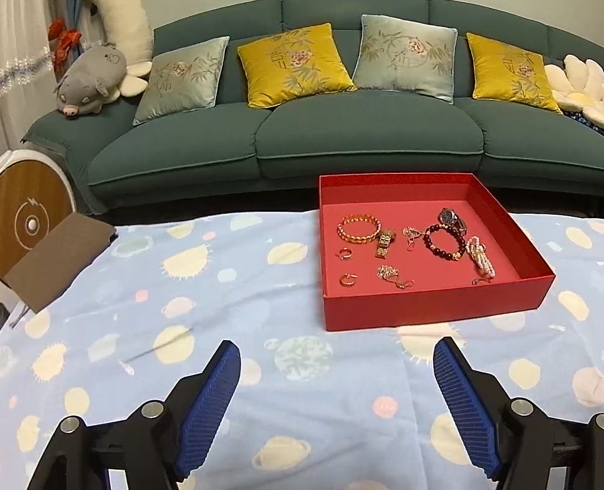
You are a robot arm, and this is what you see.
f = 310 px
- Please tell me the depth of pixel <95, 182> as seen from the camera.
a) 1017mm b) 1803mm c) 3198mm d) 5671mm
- a) 1017mm
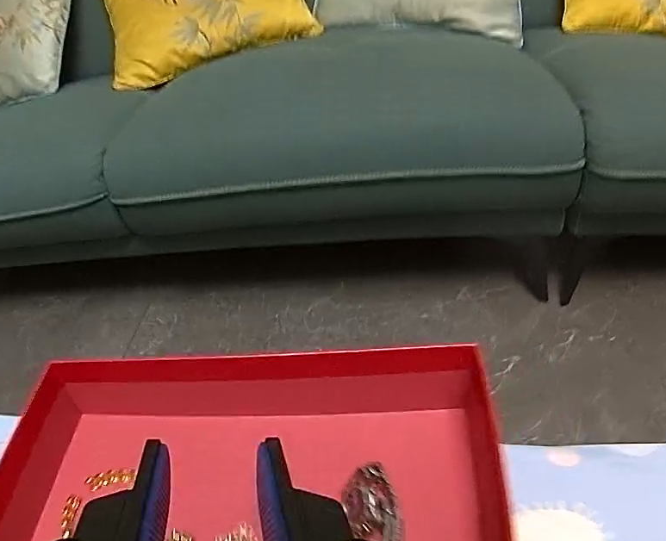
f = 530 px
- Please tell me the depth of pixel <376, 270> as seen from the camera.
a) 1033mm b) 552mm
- a) 1033mm
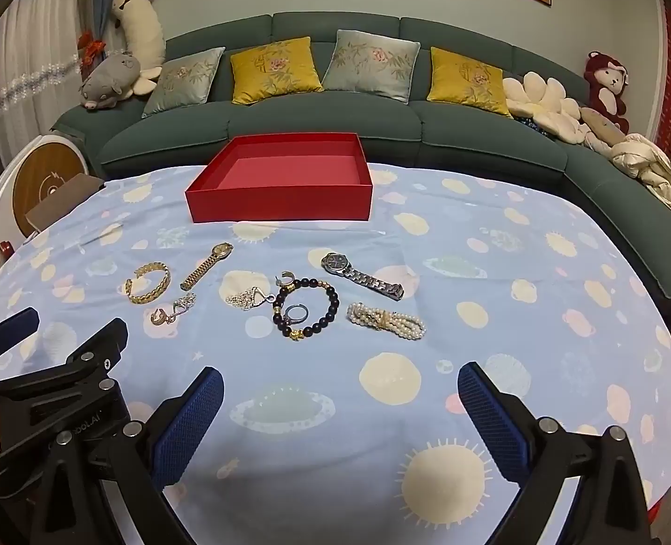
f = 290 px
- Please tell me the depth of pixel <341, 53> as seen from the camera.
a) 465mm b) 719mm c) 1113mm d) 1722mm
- c) 1113mm
